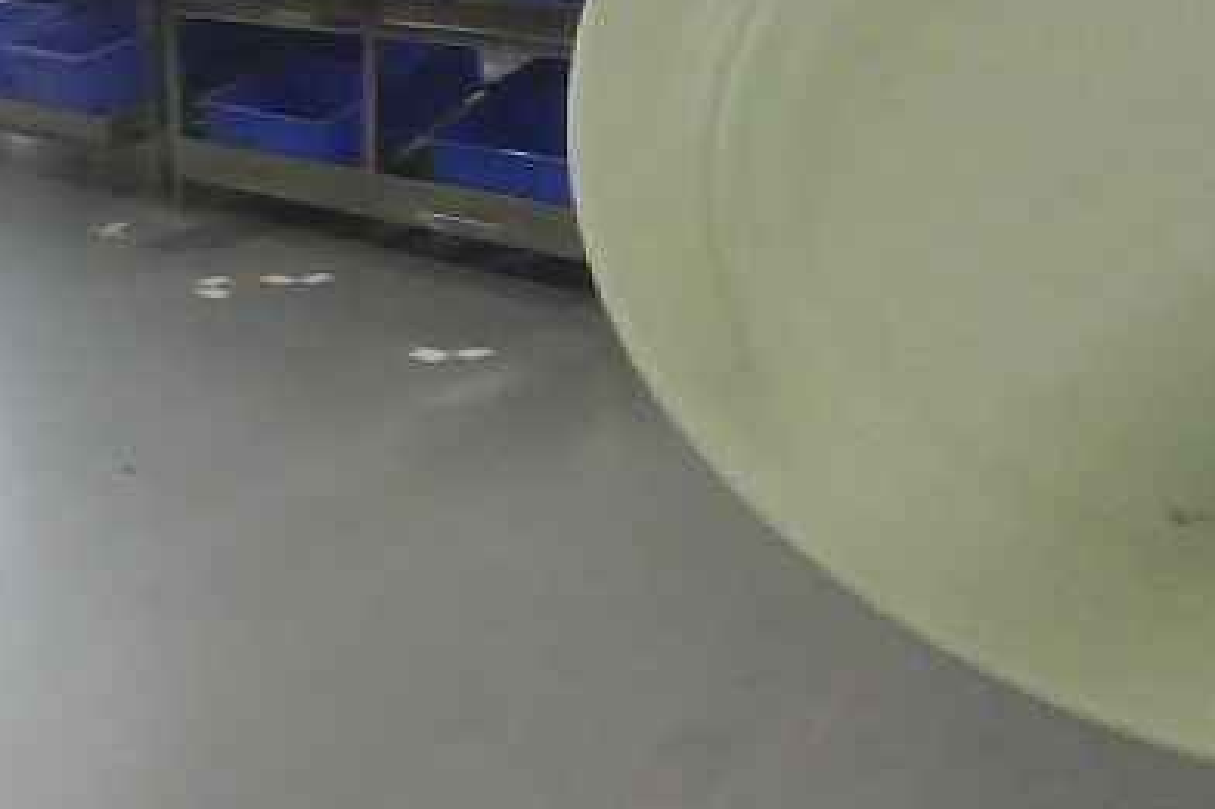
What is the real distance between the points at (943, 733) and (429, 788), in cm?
57.8
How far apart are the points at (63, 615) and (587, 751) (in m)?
0.721
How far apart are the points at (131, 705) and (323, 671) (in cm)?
23.6
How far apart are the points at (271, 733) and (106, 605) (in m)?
0.369
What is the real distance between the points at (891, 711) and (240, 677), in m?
0.758
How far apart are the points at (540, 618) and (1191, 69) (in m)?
1.726
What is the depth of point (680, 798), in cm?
157.7
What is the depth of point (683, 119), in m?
0.266
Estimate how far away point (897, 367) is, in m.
0.243
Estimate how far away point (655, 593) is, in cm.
197.0
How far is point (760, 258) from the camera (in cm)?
25.6
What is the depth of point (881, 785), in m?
1.572
